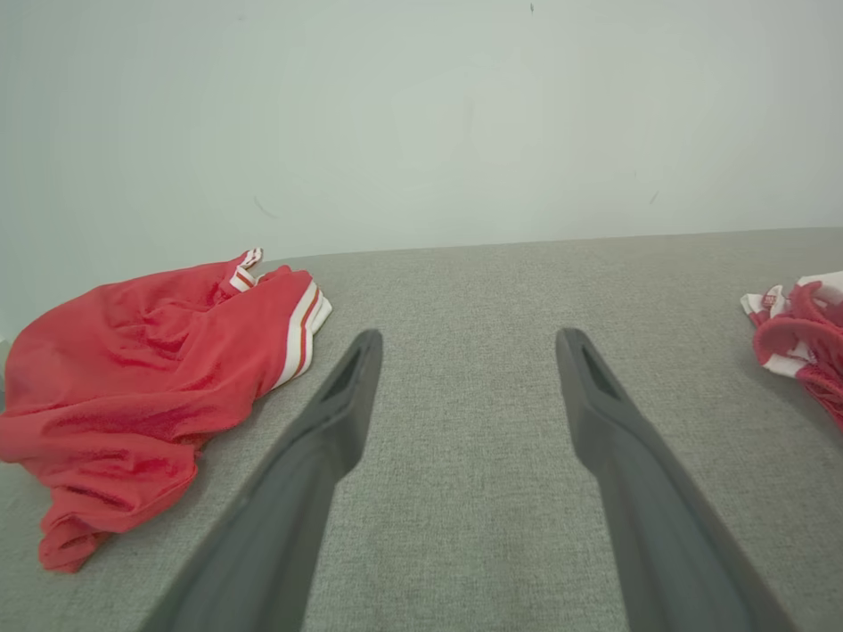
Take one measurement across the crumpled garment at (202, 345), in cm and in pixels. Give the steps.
Physical span ≈ 22.4 cm
Edges: (24, 467), (308, 273)
Apparent span = sqrt((308 - 24)^2 + (467 - 273)^2) = 344 px
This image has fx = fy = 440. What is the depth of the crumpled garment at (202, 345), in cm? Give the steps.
Distance from the camera = focal length * physical span / apparent span = 440 * 22.4 / 344 = 28.7 cm
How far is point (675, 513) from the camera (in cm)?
6.3
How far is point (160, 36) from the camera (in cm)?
54.7
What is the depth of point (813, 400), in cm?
25.3
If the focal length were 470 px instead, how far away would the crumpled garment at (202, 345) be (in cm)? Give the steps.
Distance from the camera = focal length * physical span / apparent span = 470 * 22.4 / 344 = 30.6 cm
